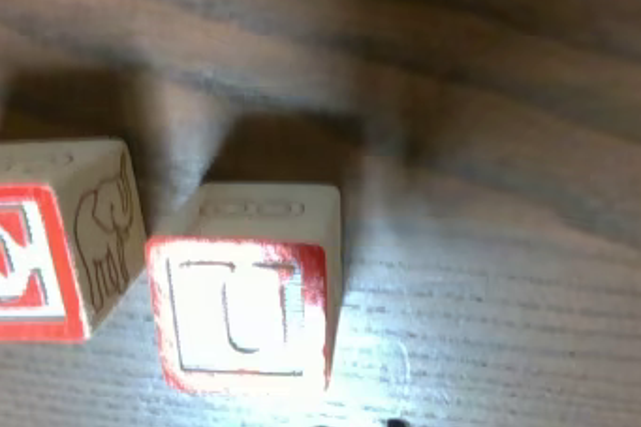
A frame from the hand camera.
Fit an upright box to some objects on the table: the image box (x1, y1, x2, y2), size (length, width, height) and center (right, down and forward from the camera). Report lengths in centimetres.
- wooden letter block: [147, 182, 342, 391]; [3.0, 3.0, 3.1]; [-1.1, 1.2, 11.6] cm

